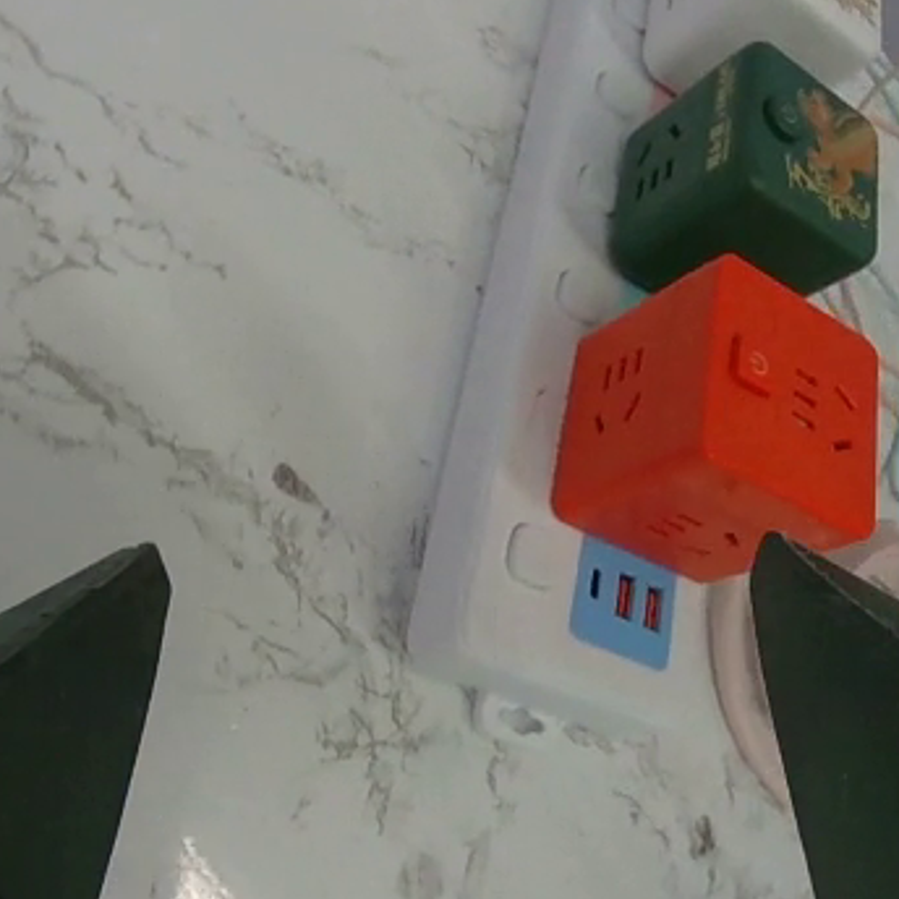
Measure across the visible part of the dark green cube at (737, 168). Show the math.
Real span ≈ 7.4 cm
Edges: (624, 167), (877, 171)
Span in pixels = √((877 − 624)² + (171 − 167)²) = 253 px
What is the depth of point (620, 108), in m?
0.340
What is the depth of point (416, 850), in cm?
26.0
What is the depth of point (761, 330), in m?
0.251
